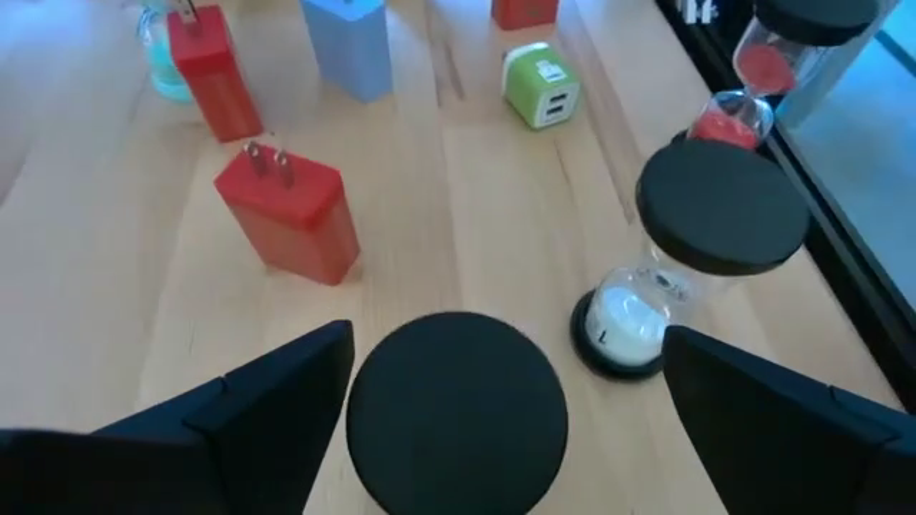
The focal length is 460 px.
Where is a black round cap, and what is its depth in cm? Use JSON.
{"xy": [455, 408], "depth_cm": 9.7}
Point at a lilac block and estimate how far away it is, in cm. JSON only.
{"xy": [348, 29], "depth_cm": 25.7}
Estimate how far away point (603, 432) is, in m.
0.19
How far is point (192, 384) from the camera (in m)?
0.20
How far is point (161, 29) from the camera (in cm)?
26.7
